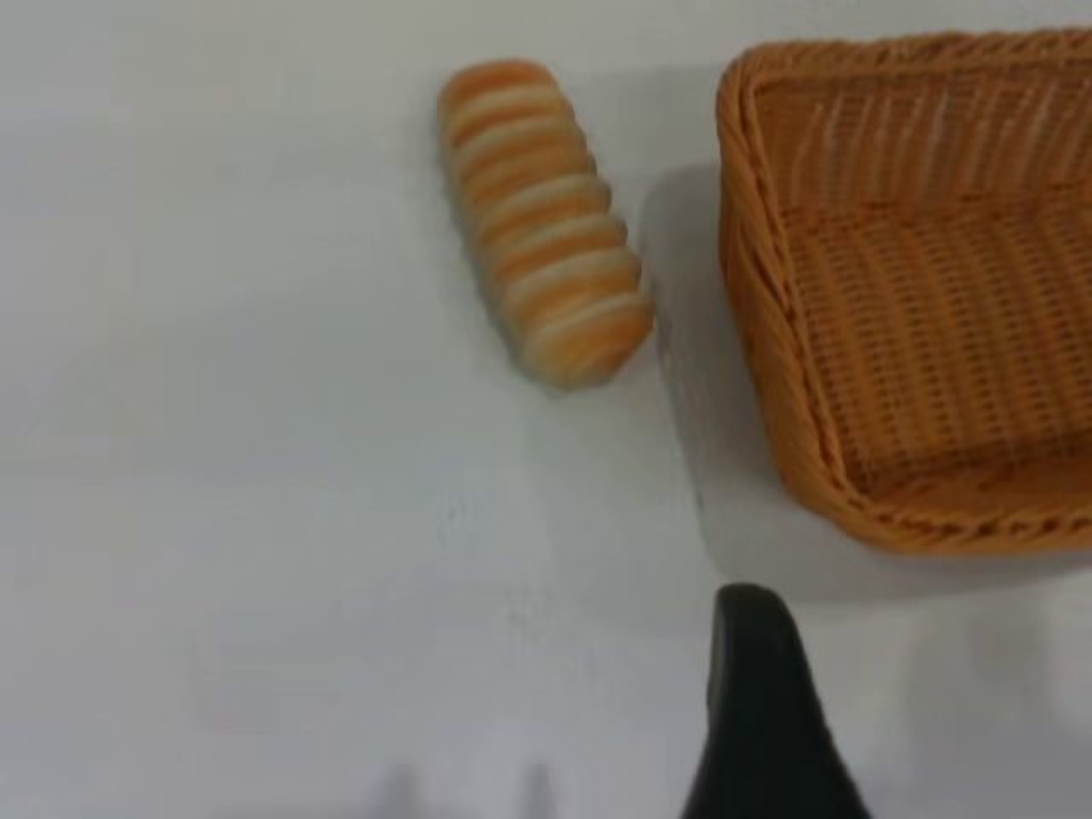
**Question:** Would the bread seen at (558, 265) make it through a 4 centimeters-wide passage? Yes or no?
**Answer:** No.

